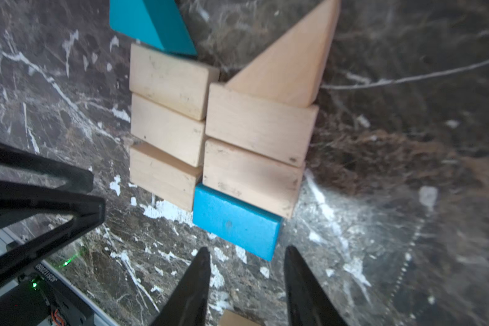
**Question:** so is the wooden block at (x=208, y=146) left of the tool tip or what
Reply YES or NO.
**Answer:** YES

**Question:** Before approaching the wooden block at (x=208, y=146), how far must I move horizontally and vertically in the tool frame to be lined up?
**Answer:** left: 24 mm, up: 26 mm

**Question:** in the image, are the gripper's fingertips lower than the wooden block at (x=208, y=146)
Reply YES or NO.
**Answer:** YES

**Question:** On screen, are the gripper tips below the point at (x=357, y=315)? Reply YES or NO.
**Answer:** NO

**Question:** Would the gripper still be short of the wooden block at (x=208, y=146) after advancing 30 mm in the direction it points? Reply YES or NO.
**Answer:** YES

